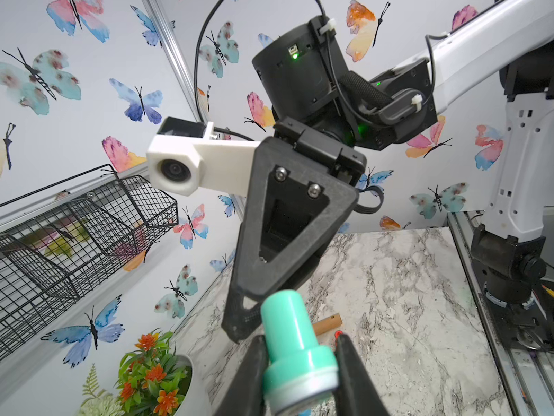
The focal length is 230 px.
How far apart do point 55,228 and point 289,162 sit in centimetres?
56.8

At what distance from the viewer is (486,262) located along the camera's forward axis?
0.37 metres

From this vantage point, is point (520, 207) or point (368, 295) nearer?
point (520, 207)

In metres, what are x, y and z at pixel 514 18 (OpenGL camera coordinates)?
(0.205, 0.153, -0.186)

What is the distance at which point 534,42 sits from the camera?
196mm

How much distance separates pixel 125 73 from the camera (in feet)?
2.10

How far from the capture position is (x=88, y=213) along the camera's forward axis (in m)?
0.53

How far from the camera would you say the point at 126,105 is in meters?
0.64

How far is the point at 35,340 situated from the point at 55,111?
414mm

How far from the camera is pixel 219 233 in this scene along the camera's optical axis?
2.903 ft

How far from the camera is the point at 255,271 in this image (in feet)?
0.33

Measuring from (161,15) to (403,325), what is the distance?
3.222ft

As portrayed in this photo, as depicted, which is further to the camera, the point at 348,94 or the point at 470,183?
the point at 470,183

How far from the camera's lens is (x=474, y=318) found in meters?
0.40

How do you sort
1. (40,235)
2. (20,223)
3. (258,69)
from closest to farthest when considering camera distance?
(258,69), (20,223), (40,235)

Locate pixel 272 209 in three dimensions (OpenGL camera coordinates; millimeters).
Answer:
(-2, -1, -133)

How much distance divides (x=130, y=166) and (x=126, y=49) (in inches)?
11.44
